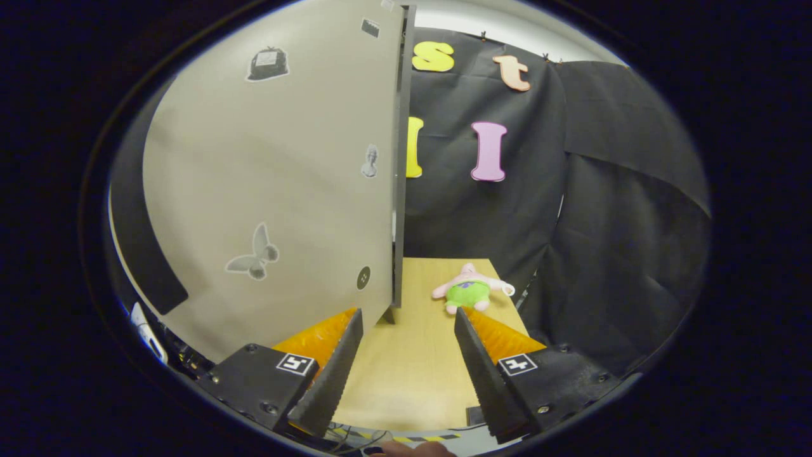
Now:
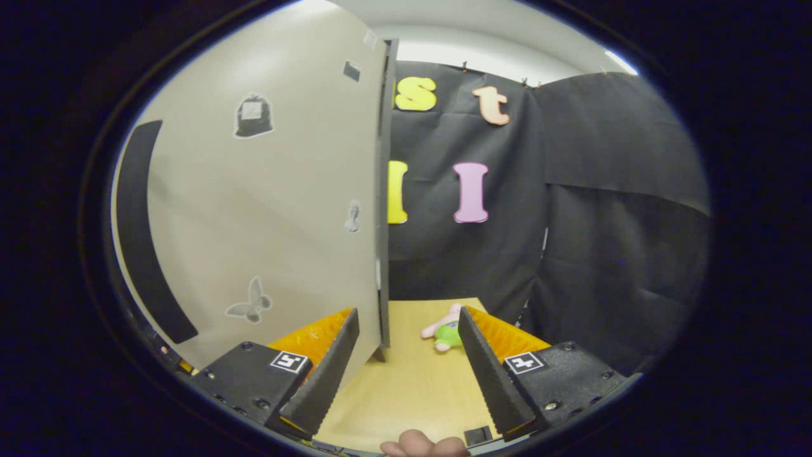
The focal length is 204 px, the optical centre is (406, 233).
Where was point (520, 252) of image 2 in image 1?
[535, 217]
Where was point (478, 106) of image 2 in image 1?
[498, 72]
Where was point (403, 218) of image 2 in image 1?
[418, 172]
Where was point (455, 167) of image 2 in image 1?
[474, 126]
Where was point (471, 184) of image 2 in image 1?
[489, 143]
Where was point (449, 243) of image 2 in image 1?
[464, 200]
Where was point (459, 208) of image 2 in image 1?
[476, 165]
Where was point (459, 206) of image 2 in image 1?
[476, 163]
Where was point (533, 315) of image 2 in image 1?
[542, 285]
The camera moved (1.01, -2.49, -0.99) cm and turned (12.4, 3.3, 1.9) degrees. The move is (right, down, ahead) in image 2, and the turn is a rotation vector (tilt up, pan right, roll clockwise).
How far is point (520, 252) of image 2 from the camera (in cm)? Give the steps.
In image 1: (535, 217)
Lens distortion: too large to triangulate
Depth ≈ 83.7 cm
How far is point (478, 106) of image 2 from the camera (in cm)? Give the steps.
In image 1: (498, 72)
Lens distortion: too large to triangulate
Depth ≈ 71.9 cm
